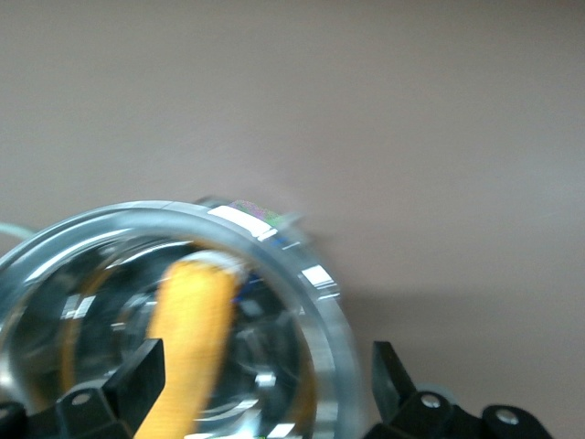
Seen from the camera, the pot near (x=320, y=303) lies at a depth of 7.8 inches.
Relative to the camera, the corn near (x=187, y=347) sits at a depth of 9.8 inches.
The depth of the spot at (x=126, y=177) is 13.2 inches.
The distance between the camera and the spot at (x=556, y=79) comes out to 13.7 inches.
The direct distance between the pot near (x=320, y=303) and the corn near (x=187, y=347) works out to 4.4 inches.
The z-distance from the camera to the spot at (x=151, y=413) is 9.3 inches.
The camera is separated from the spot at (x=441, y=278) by 13.3 inches.
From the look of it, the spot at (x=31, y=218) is 13.1 inches from the camera.
